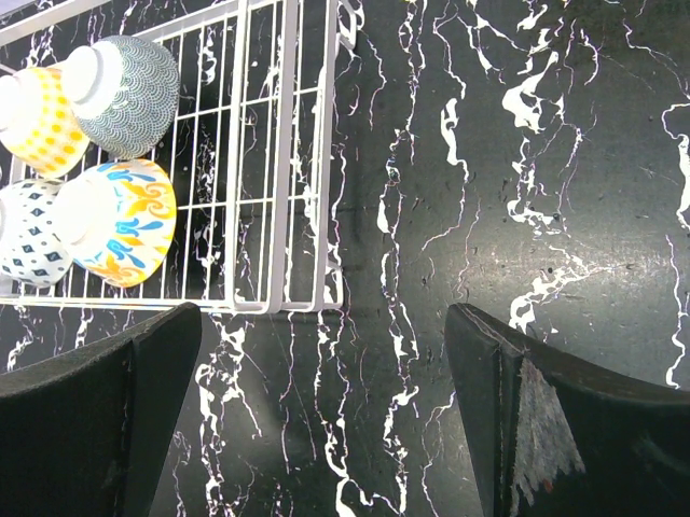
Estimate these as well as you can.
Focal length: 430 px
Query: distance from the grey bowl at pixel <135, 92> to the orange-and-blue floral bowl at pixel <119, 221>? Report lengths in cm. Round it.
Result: 11 centimetres
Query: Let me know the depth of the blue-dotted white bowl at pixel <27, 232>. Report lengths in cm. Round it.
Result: 39 centimetres
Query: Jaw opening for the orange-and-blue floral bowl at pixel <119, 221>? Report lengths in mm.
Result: 98 millimetres
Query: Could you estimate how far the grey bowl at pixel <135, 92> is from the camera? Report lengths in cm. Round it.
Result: 36 centimetres
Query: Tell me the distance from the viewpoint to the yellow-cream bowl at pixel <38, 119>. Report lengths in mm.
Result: 405 millimetres
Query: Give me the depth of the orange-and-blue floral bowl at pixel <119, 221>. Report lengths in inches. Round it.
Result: 13 inches
